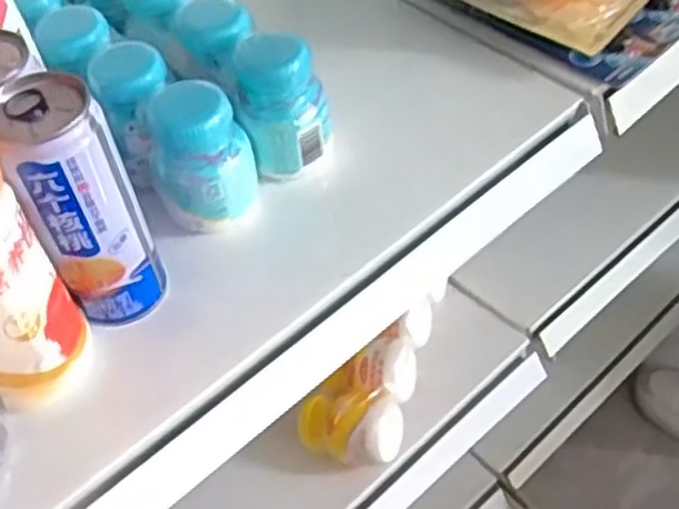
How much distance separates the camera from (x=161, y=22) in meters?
0.483

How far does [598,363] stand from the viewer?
104.1 cm

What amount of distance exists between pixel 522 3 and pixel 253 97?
8.17 inches

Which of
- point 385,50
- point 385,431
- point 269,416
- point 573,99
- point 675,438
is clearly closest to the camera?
point 269,416

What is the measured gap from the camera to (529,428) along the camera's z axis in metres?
0.983

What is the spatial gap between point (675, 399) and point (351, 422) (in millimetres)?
658

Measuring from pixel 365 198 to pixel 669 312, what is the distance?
0.783 metres

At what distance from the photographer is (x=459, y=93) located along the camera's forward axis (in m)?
0.547

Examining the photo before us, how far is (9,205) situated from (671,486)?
39.61 inches

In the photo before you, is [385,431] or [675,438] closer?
[385,431]

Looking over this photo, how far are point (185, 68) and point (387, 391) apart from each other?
309 mm

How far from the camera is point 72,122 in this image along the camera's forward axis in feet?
1.150

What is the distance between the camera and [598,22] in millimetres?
536

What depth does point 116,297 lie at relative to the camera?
417mm

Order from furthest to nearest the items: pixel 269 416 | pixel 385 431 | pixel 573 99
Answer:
pixel 385 431, pixel 573 99, pixel 269 416

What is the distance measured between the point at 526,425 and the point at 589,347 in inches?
5.59

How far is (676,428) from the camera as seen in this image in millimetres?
1122

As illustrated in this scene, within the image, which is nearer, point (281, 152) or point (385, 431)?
point (281, 152)

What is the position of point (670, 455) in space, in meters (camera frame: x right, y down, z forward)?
(0.461, 0.279, 1.119)

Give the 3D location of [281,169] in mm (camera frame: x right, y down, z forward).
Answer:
(-34, -51, 479)

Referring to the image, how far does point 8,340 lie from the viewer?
361mm

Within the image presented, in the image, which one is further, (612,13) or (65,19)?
(612,13)

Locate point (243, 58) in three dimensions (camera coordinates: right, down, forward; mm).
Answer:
(-54, -110, 452)
